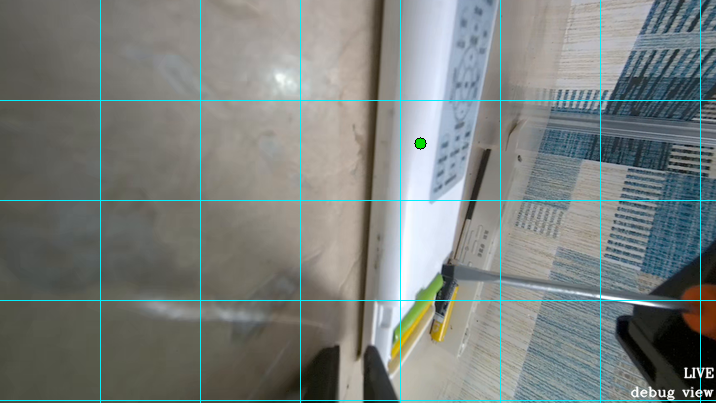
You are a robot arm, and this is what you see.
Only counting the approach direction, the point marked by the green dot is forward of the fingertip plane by 0.012m.
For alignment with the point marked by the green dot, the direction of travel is right.
